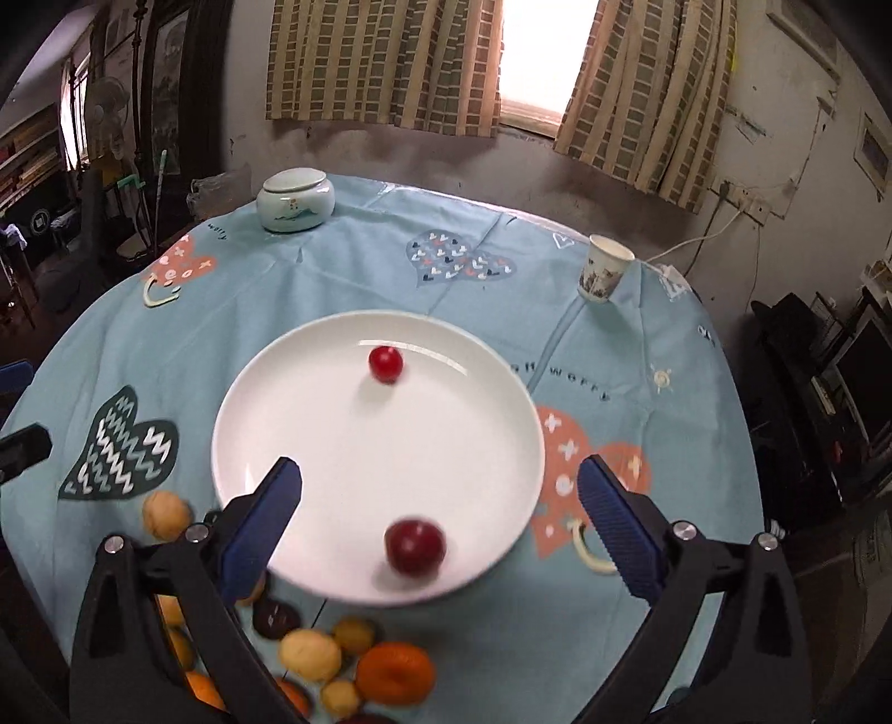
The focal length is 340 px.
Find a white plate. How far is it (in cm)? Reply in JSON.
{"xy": [447, 446], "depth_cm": 27.3}
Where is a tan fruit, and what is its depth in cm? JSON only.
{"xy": [354, 634], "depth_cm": 15.4}
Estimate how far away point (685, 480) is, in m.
0.26
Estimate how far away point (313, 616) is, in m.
0.17
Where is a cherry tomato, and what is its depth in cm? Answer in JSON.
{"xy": [385, 360], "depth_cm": 29.6}
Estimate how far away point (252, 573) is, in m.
0.07
